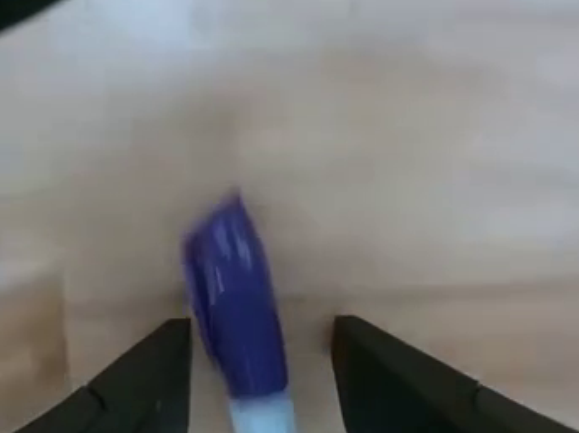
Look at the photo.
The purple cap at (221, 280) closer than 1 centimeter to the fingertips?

Nope

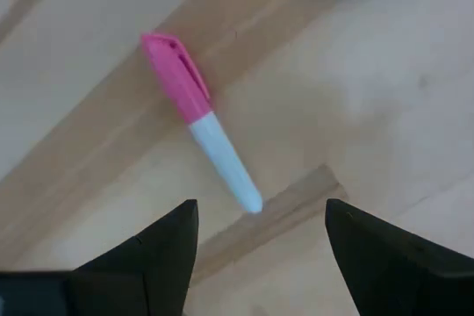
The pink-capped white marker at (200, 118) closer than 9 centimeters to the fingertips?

Yep

